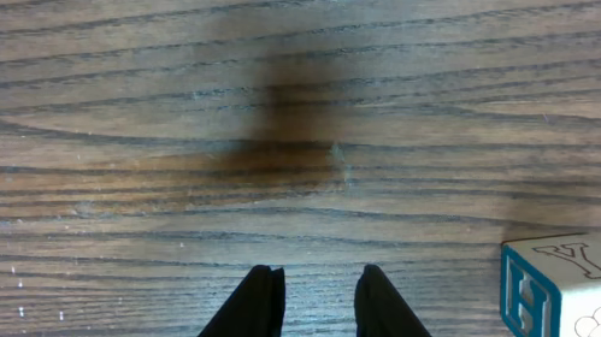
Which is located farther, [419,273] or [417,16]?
[419,273]

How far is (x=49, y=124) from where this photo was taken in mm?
118

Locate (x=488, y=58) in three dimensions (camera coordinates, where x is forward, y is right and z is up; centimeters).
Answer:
(11.5, 5.7, 3.3)

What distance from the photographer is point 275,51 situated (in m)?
0.114

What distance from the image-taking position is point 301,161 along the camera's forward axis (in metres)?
0.123

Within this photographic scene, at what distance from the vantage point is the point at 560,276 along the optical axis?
4.24 inches

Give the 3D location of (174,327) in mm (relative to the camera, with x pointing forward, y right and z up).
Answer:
(137, -43, -54)

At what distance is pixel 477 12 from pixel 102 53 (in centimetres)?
11.1

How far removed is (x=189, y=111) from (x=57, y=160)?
44 millimetres

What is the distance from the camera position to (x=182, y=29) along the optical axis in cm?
11.2

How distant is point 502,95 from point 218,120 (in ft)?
0.288

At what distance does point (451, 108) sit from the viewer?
0.119m

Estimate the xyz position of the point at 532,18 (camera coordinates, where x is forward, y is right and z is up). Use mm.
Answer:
(113, 69, 45)

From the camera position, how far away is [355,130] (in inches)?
4.74

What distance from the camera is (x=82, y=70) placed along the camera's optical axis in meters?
0.114

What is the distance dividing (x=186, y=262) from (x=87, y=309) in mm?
38

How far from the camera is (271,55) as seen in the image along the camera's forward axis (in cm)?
11.4

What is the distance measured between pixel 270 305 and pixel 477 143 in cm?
8.1

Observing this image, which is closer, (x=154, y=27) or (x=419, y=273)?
(x=154, y=27)

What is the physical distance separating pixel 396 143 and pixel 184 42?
0.071 m
